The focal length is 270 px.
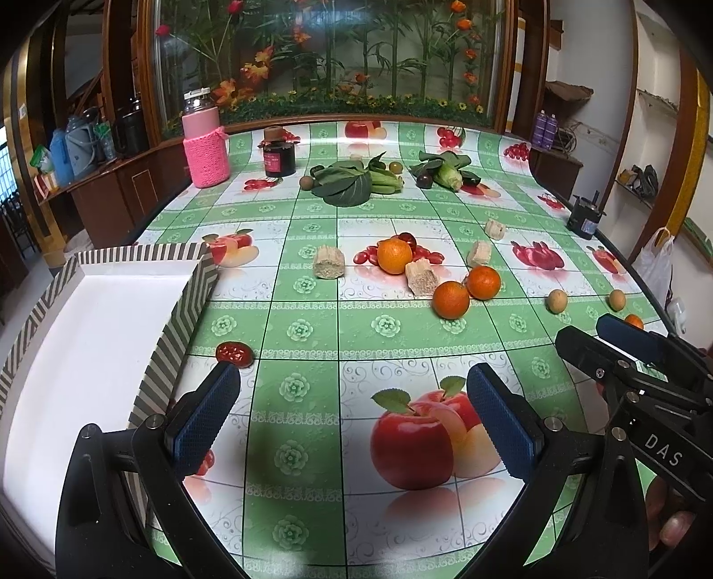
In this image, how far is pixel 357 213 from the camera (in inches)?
13.73

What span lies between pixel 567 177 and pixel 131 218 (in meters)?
2.489

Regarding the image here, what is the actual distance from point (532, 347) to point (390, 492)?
16.8 centimetres

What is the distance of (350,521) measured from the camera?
0.371 ft

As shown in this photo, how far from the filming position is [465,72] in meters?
1.013

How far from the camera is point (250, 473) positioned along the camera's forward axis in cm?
13.0

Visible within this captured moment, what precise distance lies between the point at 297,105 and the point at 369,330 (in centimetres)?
128.6

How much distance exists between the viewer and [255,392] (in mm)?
170

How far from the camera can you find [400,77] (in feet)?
3.398

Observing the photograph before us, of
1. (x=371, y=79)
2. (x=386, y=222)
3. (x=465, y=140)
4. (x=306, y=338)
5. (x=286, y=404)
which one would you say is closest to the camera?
(x=286, y=404)

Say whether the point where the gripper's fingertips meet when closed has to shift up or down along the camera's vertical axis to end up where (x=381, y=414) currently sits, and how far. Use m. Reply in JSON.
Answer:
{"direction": "down", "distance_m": 0.044}

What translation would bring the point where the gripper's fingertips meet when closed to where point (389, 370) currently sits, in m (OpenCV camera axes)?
(0.026, 0.021, 0.057)

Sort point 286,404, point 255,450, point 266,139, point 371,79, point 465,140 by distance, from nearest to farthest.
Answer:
point 255,450 → point 286,404 → point 266,139 → point 465,140 → point 371,79

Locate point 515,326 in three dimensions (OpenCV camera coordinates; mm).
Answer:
(148, 32, 219)

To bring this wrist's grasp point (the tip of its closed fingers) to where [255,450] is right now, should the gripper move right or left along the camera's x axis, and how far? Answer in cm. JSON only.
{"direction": "left", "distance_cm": 6.0}

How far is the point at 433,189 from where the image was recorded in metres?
0.427

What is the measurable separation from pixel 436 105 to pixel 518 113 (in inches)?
23.38

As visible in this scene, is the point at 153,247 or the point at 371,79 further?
the point at 371,79

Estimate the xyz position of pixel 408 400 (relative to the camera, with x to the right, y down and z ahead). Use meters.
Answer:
(0.037, 0.073, 0.170)

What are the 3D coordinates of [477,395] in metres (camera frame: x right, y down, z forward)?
(0.050, 0.042, 0.097)

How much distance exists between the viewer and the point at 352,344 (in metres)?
0.204

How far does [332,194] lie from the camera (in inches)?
14.76

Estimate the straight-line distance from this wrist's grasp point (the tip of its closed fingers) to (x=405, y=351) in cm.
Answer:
8.1

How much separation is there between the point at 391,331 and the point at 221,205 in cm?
32.4

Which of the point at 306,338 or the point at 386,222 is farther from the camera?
the point at 386,222

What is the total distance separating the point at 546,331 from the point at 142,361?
361 millimetres

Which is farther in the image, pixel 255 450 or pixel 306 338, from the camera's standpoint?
pixel 306 338
